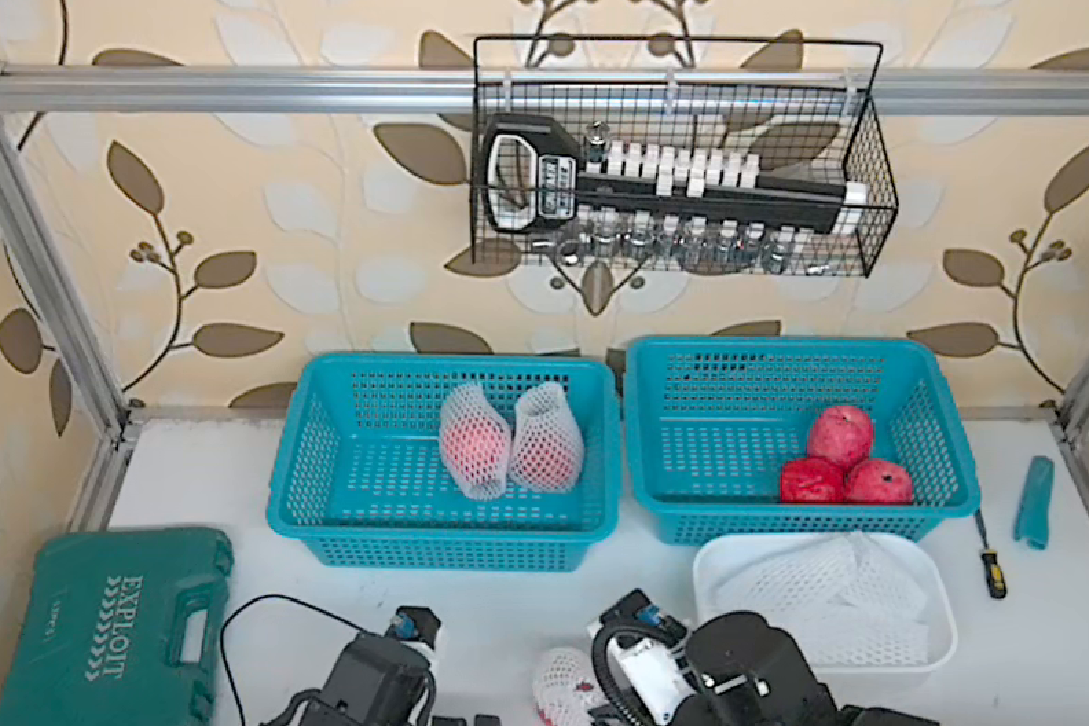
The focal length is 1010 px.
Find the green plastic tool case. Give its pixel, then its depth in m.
(117, 652), 0.965 m
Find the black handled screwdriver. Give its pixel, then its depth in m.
(997, 582), 1.062 m
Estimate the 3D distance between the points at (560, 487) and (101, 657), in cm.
50.2
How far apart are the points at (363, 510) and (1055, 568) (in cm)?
75.8
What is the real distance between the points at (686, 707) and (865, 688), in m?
0.320
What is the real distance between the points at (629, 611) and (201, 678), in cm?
45.3
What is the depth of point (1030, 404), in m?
1.261
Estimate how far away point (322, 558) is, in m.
1.069
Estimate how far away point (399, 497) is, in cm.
115.2
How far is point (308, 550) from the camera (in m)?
1.059
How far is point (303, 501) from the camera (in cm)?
107.1
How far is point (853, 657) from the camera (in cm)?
96.5
